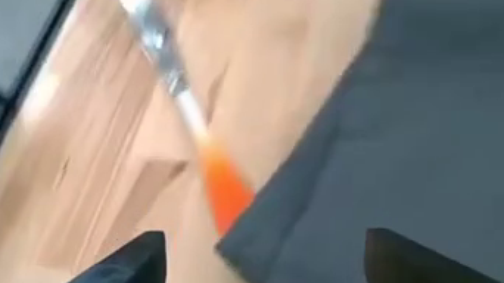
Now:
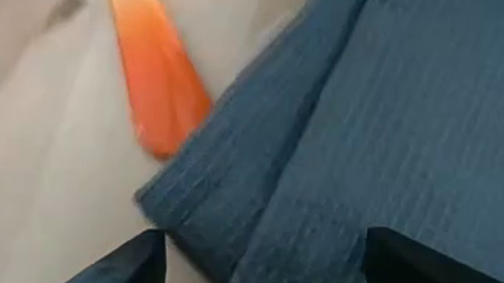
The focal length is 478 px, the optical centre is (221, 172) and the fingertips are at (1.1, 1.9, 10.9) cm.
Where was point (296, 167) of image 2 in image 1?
[302, 223]
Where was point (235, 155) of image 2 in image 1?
[265, 225]
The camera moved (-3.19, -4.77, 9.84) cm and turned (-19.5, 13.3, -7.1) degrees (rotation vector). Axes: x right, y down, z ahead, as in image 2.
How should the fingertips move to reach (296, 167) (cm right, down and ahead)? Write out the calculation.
In image 1: (302, 223)
Lens distortion: small
Corrected for the turn = (302, 223) rotated by (19.5, -13.3, 7.1) degrees = (193, 61)
Disparity in y = 61 - 167 = -106 px
Pixels from centre = 61 - 172 = -111 px
Depth = (focal length · move down - pixels from centre · move ahead) / disparity = (478 · (-4.77) - (-111) · 9.84) / (-106) = (-2280.06 - (-1092.24)) / (-106) = -1187.82 / (-106) = 11.2 cm
Right of the camera = (x - centre x) · depth / focal length = (296 - 221) · 11.2 / 478 = 1.8 cm
Down from the camera = (y - centre y) · depth / focal length = (167 - 172) · 11.2 / 478 = -0.1 cm
Offset = (right, down, depth) - fingertips = (1.8, -0.1, 11.2) - (1.1, 1.9, 10.9) = (0.7, -2.0, 0.3) cm
Between the fingers? maybe
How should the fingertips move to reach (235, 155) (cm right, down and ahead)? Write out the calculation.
In image 1: (265, 225)
Lens distortion: small
Corrected for the turn = (265, 225) rotated by (19.5, -13.3, 7.1) degrees = (156, 58)
Disparity in y = 58 - 155 = -97 px
Pixels from centre = 58 - 172 = -114 px
Depth = (focal length · move down - pixels from centre · move ahead) / disparity = (478 · (-4.77) - (-114) · 9.84) / (-97) = (-2280.06 - (-1121.76)) / (-97) = -1158.3 / (-97) = 11.9 cm
Right of the camera = (x - centre x) · depth / focal length = (235 - 221) · 11.9 / 478 = 0.3 cm
Down from the camera = (y - centre y) · depth / focal length = (155 - 172) · 11.9 / 478 = -0.4 cm
Offset = (right, down, depth) - fingertips = (0.3, -0.4, 11.9) - (1.1, 1.9, 10.9) = (-0.8, -2.3, 1.0) cm
Between the fingers? no
